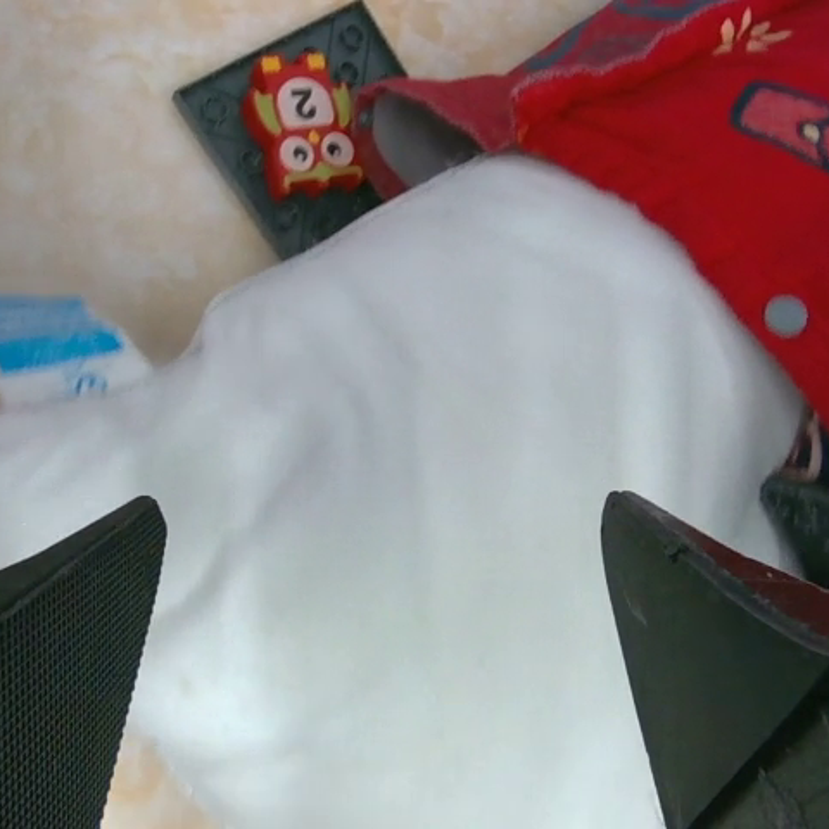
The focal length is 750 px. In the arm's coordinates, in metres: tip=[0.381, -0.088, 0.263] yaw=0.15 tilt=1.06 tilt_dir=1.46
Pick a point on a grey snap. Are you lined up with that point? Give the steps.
Grey snap: pixel (784, 315)
Spot straight below the gripper: (277, 512)
Error right in the picture ≈ 0.171 m
Error up in the picture ≈ 0.070 m
Picture right, in the arm's axes = (cos(yaw), sin(yaw)) = (cos(0.15), sin(0.15)) = (0.989, 0.149)
Picture up, in the arm's axes = (-sin(yaw), cos(yaw)) = (-0.149, 0.989)
Move = error right × picture right + error up × picture up = 0.171 × (0.989, 0.149) + 0.070 × (-0.149, 0.989) = (0.159, 0.095) m
New position = tip + move = (0.381, -0.088) + (0.159, 0.095) = (0.540, 0.007) m
Length of the move = √(0.159² + 0.095²) = 0.185 m
Lined up (within 0.02 m)? 0.185 ≥ 0.02, so no
